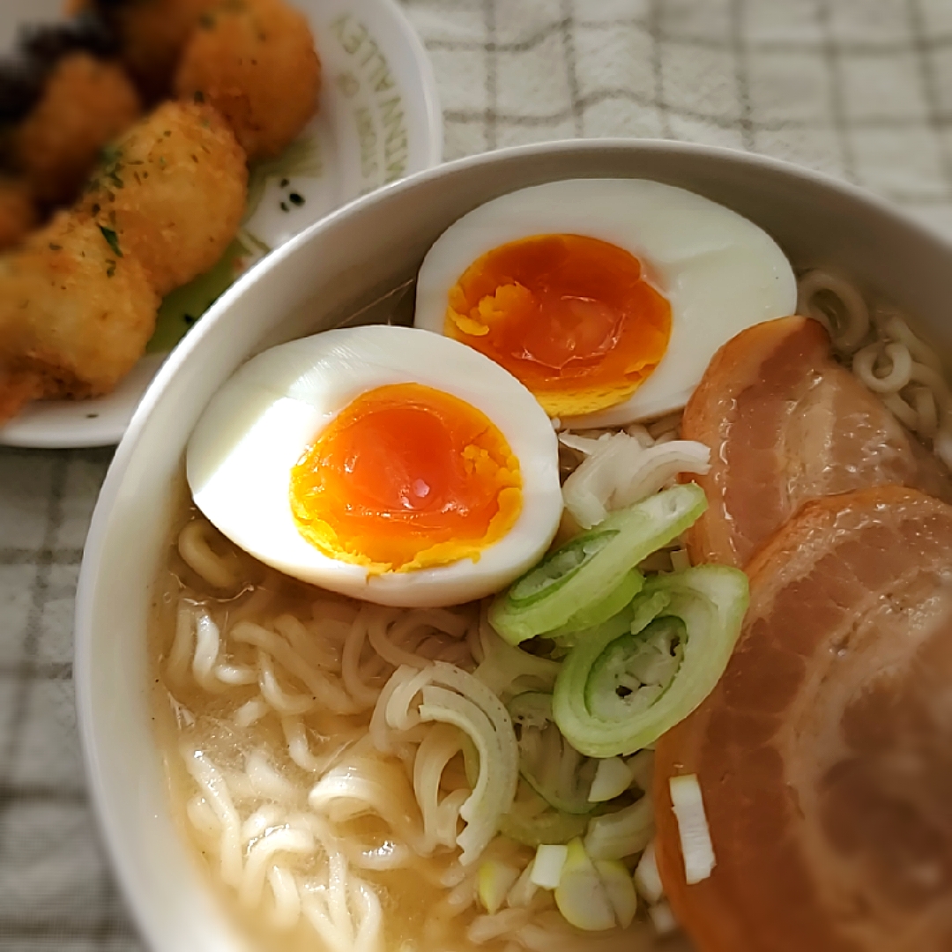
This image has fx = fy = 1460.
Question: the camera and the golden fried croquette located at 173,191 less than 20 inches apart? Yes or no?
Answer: yes

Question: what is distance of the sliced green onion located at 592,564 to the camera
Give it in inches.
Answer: 7.3 inches

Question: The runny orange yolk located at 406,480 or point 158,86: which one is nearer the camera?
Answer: the runny orange yolk located at 406,480

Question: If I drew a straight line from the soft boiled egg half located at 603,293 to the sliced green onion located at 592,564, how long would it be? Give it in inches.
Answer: 2.1 inches

